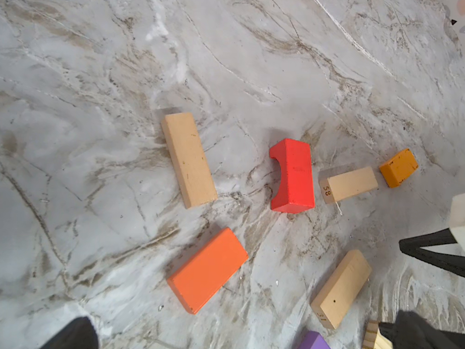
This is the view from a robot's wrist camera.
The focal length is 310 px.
<question>To crop this photo so the orange block at <198, 278> is cut out but the red block at <293, 200> stays in, which side should be trimmed: left or right?
A: right B: left</question>
<answer>B: left</answer>
<question>Which of the two gets the smaller horizontal pixel coordinate, the red block at <293, 200> or the orange block at <198, 278>?
A: the red block B: the orange block</question>
<answer>B: the orange block</answer>
